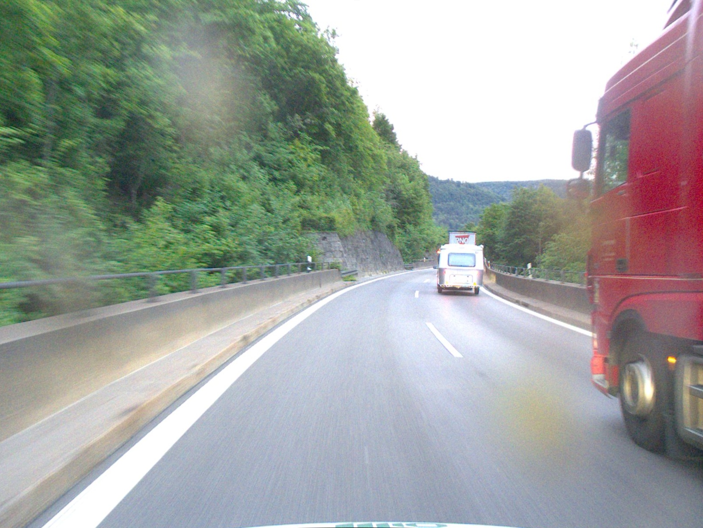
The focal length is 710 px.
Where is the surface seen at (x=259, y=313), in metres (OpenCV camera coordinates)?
(-2.30, 1.18, 17.72)

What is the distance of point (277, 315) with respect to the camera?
16865 millimetres

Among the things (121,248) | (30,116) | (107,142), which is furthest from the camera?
(107,142)

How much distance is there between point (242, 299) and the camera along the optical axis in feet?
51.6

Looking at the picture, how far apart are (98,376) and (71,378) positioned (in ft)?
2.40

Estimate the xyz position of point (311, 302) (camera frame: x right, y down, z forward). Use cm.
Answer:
(-133, 119, 2334)

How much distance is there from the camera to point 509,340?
47.0 feet

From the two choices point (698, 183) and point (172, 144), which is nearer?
point (698, 183)

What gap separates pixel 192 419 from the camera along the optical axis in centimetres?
673

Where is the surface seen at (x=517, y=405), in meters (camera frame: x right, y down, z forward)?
(1.84, 1.49, 7.86)

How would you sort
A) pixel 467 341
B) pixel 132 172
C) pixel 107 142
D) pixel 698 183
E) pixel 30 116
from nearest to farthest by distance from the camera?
pixel 698 183 < pixel 467 341 < pixel 30 116 < pixel 107 142 < pixel 132 172

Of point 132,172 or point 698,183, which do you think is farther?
point 132,172

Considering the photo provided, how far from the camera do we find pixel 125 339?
8.14 meters

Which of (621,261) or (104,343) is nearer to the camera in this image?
(621,261)

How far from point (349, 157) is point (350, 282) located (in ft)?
102

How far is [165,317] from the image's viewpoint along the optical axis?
972cm

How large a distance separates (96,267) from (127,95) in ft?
45.3

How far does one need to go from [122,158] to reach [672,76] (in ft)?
106

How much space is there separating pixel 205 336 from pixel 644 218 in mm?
7945

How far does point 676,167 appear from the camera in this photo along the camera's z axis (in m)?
5.51

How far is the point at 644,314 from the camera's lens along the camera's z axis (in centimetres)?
605

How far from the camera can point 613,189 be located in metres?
6.39

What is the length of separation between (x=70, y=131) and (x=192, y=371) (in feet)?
87.8
